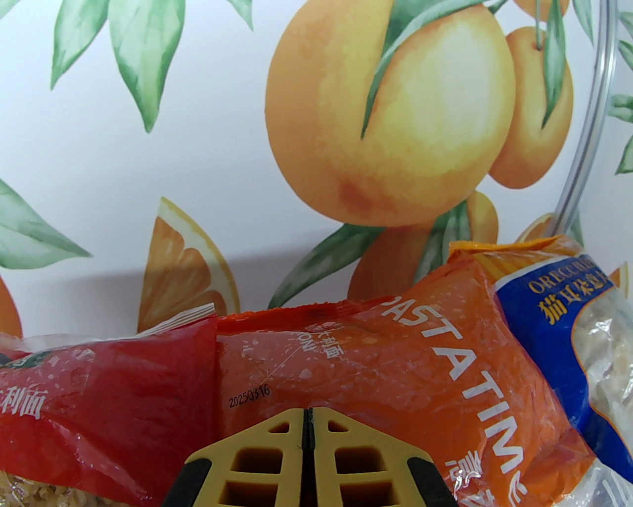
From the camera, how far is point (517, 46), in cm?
27.4 centimeters

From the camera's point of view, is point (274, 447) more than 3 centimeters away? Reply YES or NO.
YES

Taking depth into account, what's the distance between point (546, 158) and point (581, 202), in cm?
15.4 centimeters

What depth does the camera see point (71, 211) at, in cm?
25.1 centimeters

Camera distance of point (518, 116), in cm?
33.9 centimeters

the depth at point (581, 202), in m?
0.448 meters

